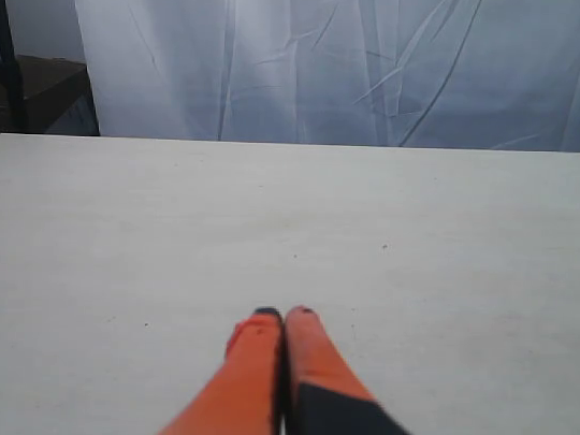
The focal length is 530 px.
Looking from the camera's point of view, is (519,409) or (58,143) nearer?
(519,409)

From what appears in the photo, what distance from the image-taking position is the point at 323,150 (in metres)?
0.680

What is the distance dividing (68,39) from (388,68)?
1.886 feet

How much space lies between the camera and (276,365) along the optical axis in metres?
0.092

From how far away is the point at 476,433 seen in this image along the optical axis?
1.064 ft

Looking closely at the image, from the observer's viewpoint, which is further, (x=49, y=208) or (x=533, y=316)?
(x=49, y=208)

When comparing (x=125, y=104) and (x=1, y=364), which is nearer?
(x=1, y=364)

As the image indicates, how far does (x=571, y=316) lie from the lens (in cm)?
41.5

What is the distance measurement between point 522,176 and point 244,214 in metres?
0.331

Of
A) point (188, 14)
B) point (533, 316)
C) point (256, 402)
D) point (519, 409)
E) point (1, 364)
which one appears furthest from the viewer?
point (188, 14)

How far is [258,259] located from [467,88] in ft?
1.576

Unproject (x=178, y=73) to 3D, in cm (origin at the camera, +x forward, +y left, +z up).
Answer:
(78.0, 16.5, 21.4)

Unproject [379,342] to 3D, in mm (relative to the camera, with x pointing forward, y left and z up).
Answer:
(387, -65, -90)

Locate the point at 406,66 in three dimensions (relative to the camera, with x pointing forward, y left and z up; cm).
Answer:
(77.4, -17.0, 22.1)

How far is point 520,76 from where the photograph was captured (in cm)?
76.7

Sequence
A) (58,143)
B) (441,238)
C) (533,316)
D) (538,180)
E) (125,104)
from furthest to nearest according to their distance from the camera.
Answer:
(125,104)
(58,143)
(538,180)
(441,238)
(533,316)

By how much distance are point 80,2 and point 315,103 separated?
36.4 centimetres

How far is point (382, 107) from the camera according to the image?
0.806 metres

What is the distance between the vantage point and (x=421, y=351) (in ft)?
1.248

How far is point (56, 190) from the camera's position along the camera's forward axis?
1.899 ft

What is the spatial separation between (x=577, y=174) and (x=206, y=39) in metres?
0.517

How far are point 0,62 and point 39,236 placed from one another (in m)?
0.417

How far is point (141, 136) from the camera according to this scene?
2.721 feet
